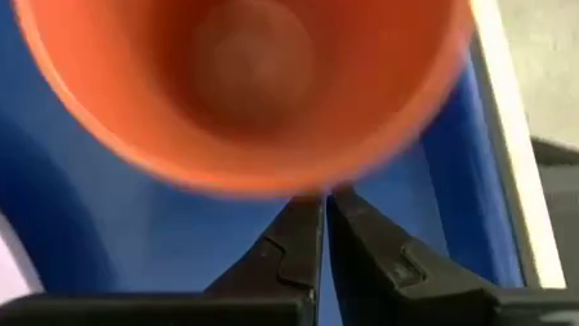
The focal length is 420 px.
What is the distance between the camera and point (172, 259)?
188 mm

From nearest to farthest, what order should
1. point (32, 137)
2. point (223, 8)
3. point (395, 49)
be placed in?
point (395, 49), point (223, 8), point (32, 137)

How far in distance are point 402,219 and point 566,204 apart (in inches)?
19.07

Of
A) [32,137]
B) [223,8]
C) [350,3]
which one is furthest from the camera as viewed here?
[32,137]

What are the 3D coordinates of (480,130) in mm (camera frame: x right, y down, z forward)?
(82, -14, 179)

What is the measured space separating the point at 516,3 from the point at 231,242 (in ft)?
3.66

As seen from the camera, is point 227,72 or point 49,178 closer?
point 227,72

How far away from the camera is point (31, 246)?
0.18m

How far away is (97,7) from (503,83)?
176 millimetres

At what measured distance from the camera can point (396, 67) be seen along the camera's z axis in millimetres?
93

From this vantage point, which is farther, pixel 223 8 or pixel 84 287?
pixel 84 287

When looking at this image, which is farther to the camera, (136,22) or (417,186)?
(417,186)

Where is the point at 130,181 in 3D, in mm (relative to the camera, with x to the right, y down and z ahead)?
(-69, 8, 184)

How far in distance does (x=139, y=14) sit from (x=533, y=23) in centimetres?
117.4

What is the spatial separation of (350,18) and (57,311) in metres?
0.11

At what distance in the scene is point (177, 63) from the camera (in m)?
0.14

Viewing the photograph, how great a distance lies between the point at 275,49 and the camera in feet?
0.50

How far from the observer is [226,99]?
153mm

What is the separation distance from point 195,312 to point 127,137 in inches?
1.91

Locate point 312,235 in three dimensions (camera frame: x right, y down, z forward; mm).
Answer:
(4, 13, 76)

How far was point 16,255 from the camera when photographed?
0.15 meters

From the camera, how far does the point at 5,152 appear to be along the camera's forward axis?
179 mm

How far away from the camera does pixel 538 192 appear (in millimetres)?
195
